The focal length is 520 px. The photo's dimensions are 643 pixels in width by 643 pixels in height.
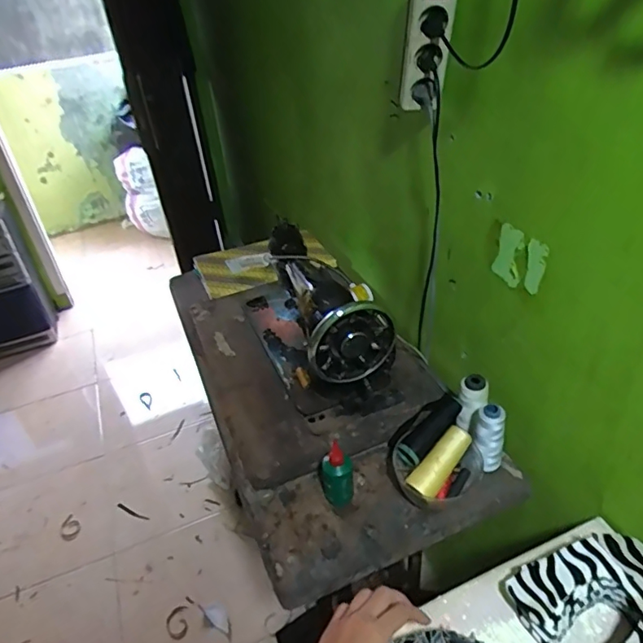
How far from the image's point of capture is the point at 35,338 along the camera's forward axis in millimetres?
2263

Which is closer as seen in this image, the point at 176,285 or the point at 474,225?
the point at 474,225

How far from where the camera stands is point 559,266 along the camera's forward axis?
64.0 centimetres

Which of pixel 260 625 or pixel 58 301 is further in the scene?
pixel 58 301

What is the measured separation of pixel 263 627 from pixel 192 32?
1.80 m

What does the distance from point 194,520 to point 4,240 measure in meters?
1.24

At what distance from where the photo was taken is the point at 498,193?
708 millimetres

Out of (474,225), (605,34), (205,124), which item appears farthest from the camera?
(205,124)

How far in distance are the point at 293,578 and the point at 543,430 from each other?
16.26 inches

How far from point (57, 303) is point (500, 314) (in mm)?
2179

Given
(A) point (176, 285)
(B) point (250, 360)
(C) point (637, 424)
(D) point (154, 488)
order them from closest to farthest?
1. (C) point (637, 424)
2. (B) point (250, 360)
3. (A) point (176, 285)
4. (D) point (154, 488)

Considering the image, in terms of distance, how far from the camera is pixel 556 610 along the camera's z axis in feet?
1.84

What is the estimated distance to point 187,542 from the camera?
1523mm

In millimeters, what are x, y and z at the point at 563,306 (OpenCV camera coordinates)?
(303, -19, 655)

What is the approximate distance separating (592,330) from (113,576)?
1416 mm

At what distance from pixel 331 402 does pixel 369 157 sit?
49.8 cm

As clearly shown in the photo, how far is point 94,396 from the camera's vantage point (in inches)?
81.15

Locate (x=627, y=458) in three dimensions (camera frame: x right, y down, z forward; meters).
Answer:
(0.367, 0.165, 0.628)

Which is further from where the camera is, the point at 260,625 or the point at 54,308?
the point at 54,308

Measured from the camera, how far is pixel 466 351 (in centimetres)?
91.0

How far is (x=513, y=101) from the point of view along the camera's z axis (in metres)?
0.62

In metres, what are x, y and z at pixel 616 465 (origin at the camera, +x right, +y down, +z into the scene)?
(0.365, 0.179, 0.648)

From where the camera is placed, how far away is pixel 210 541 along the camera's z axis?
1519 millimetres
